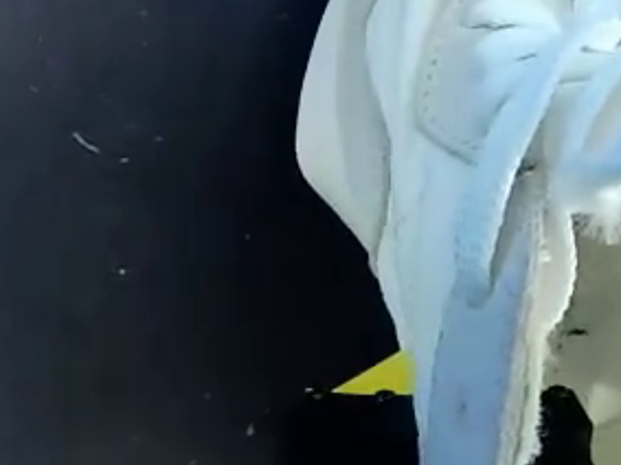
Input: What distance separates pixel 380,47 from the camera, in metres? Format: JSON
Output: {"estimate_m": 0.104}
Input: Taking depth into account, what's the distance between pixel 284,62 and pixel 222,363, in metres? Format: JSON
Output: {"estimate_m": 0.100}
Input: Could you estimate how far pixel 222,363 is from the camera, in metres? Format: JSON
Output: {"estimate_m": 0.142}
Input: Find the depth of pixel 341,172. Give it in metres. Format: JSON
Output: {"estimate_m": 0.126}
